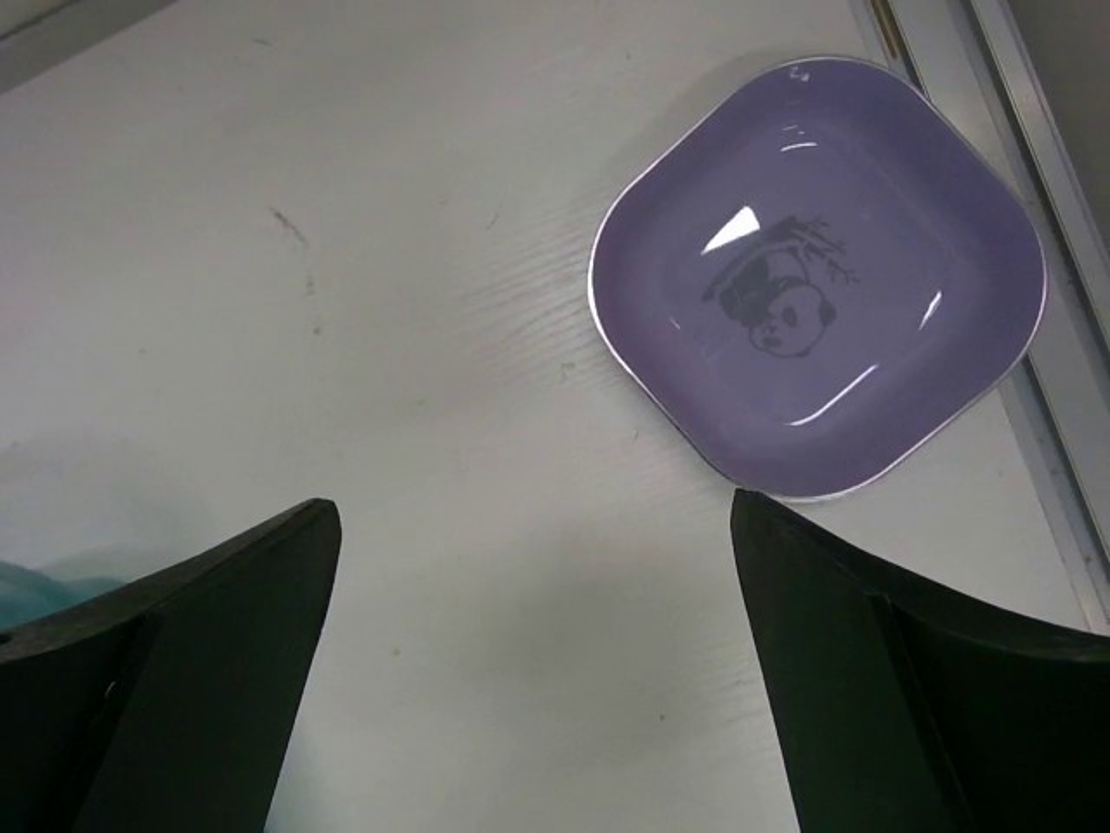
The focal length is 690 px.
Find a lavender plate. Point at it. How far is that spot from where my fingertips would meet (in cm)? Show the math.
Where the fingertips would meet: at (534, 510), depth ≈ 14.9 cm
Lavender plate: at (819, 278), depth ≈ 27.6 cm
Forward = object depth - fingertip depth = 27.6 - 14.9 = 12.7 cm
Right of the fingertips ≈ 11.1 cm
Down from the fingertips ≈ -7.7 cm
Distance = √(forward² + right² + down²) = √(12.7² + 11.1² + (-7.7)²) = 18.5 cm
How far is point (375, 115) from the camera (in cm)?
30.4
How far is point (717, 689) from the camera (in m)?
0.295
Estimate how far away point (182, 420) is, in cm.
32.5
